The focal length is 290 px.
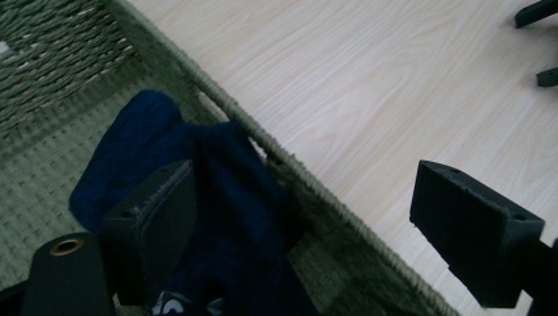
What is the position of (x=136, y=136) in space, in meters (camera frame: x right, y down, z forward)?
(-0.079, -0.012, 0.158)

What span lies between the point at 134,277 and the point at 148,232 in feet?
0.033

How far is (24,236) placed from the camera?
0.807 feet

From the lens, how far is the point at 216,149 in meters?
0.166

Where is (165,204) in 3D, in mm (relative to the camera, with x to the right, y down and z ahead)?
(-29, 12, 74)

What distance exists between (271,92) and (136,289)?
27.2 centimetres

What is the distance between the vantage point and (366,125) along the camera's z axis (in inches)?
11.82

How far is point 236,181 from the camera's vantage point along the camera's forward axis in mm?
169

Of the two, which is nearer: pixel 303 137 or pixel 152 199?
pixel 152 199

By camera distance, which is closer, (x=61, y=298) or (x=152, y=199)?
(x=61, y=298)

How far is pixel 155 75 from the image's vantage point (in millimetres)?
308

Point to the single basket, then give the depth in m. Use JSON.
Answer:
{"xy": [58, 86], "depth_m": 0.291}

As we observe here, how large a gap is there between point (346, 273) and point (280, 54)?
24.6 centimetres

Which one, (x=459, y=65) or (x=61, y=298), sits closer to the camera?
(x=61, y=298)

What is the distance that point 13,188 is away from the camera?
26.3cm

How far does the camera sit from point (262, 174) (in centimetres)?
16.9

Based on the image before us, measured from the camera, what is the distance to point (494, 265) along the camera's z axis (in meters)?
0.066

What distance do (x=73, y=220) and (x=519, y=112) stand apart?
46.5cm
